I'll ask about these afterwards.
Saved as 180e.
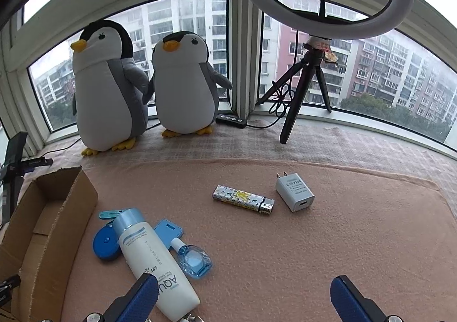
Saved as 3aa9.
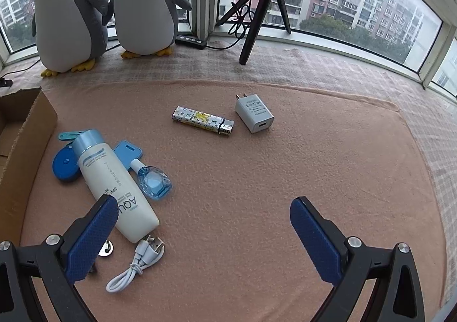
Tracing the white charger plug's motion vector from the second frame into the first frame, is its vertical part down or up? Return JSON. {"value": "down"}
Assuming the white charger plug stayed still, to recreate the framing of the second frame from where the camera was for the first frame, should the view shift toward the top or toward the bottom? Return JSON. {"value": "toward the bottom"}
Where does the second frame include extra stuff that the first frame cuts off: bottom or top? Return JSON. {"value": "bottom"}
